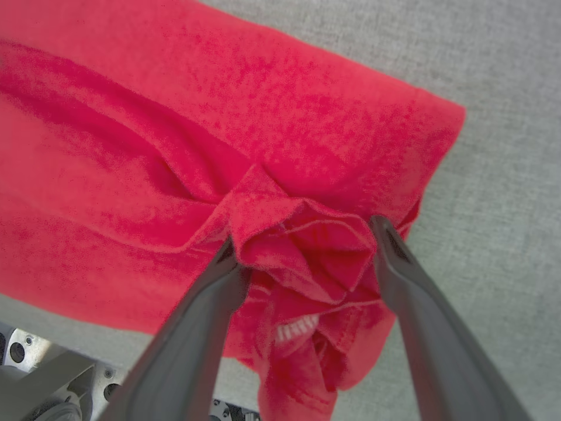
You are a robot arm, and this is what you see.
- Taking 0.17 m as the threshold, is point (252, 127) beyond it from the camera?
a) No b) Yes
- a) No
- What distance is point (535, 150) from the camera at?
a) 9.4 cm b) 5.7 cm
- a) 9.4 cm
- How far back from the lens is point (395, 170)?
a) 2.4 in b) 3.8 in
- b) 3.8 in
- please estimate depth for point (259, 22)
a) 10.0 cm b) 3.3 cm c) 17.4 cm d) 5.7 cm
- a) 10.0 cm
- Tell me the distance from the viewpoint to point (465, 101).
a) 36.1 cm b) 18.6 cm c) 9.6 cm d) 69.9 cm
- c) 9.6 cm
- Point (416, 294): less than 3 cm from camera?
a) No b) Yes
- a) No
